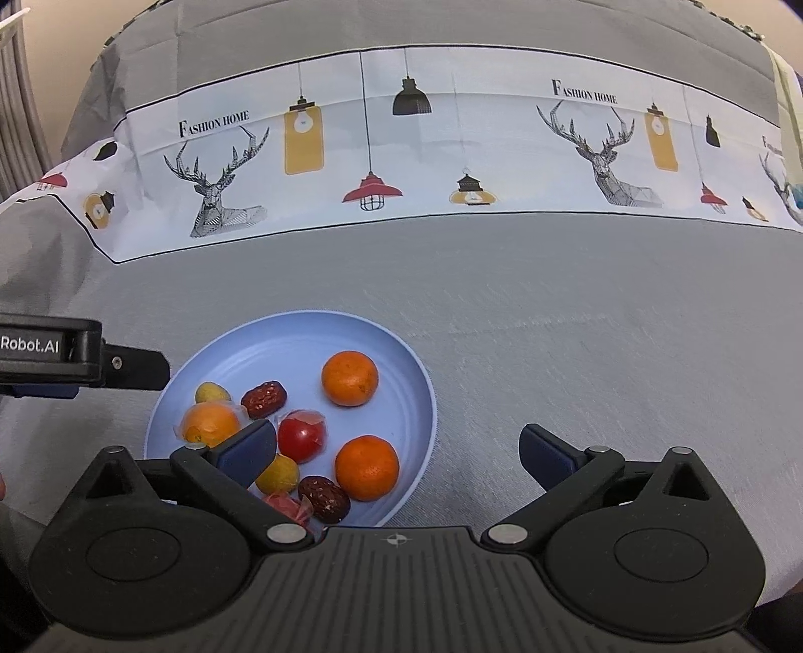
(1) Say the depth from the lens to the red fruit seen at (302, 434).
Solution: 214mm
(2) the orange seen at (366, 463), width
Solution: 37mm
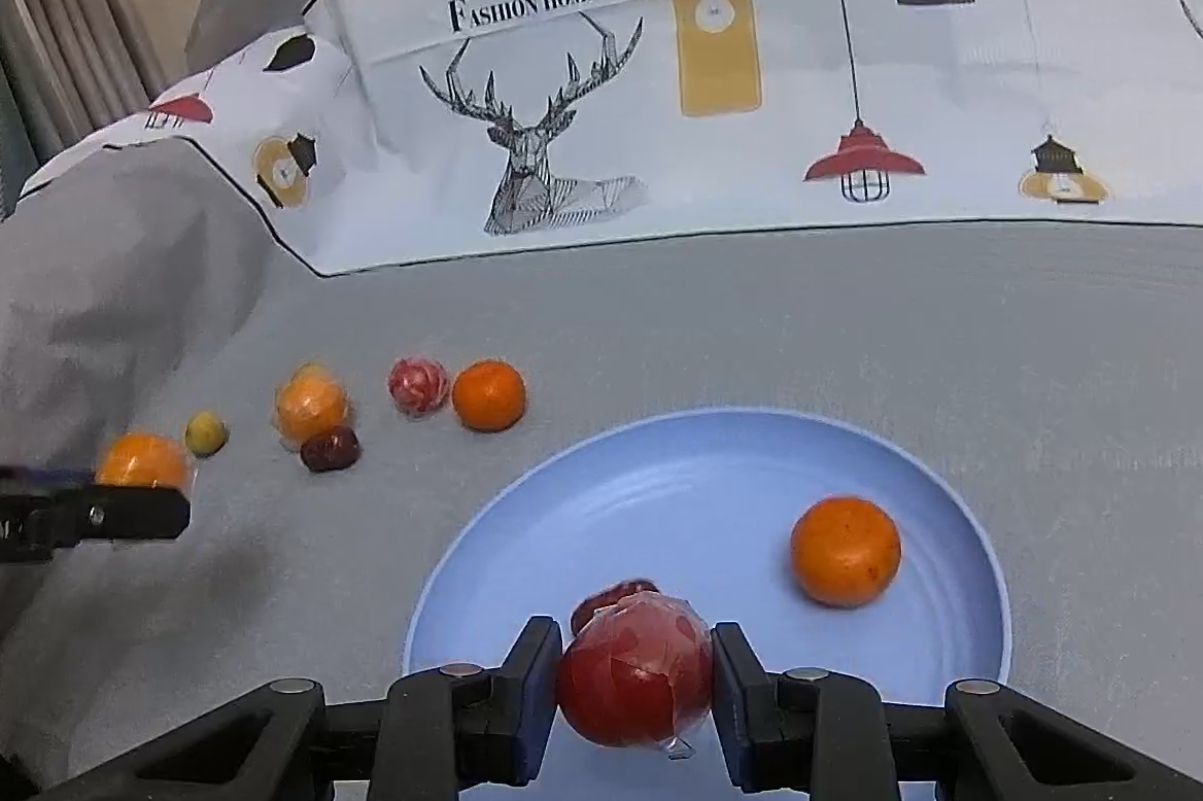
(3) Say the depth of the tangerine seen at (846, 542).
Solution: 245mm
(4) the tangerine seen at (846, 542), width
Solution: 38mm
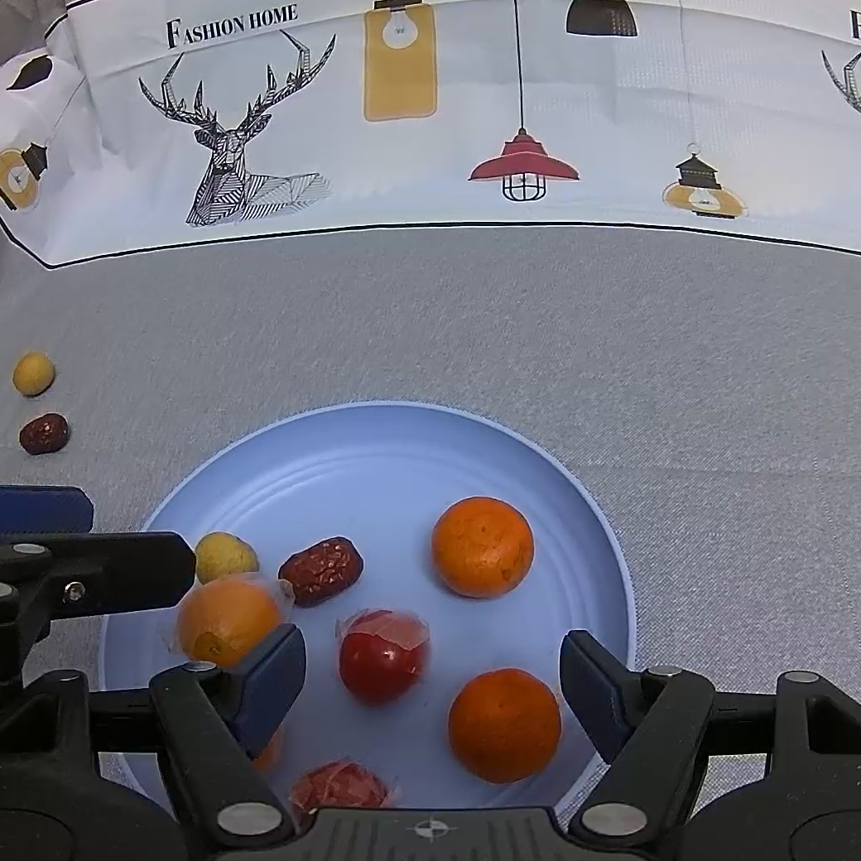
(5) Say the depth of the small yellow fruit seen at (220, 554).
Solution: 234mm
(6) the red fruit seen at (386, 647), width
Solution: 31mm
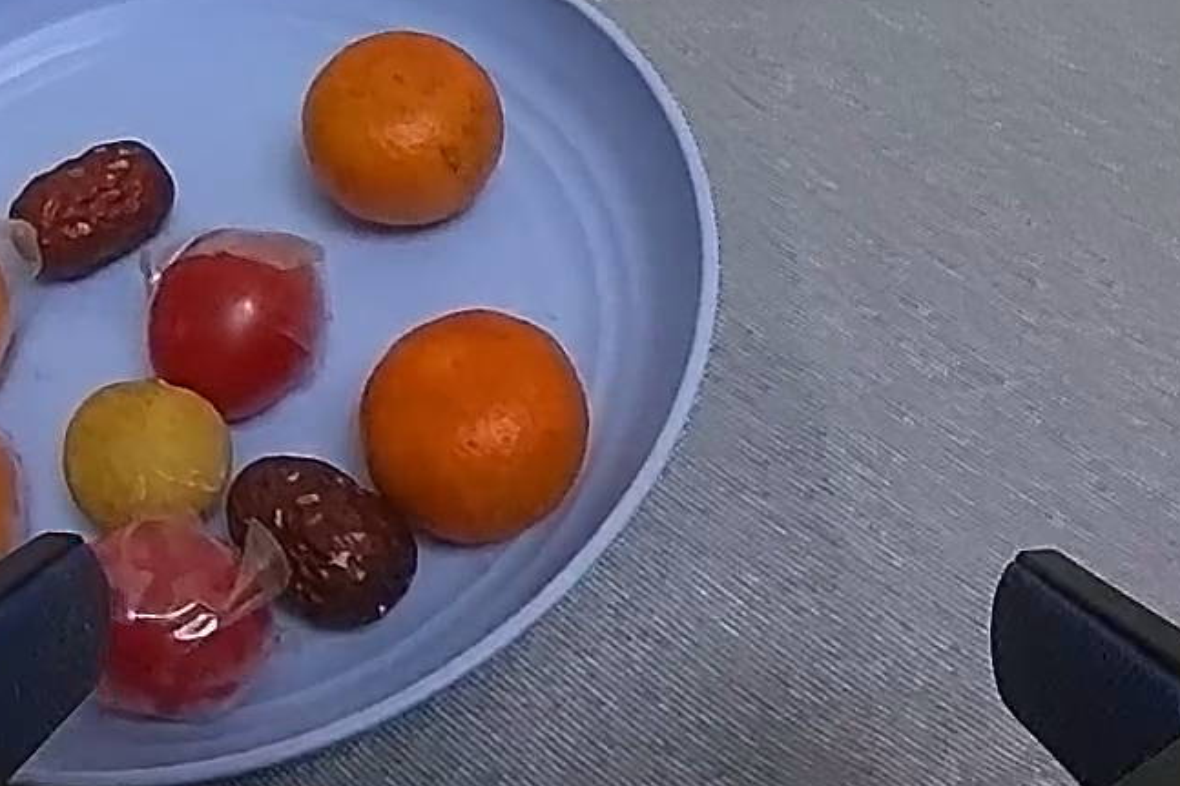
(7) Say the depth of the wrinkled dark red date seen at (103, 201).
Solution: 255mm
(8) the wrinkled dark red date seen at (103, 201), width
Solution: 29mm
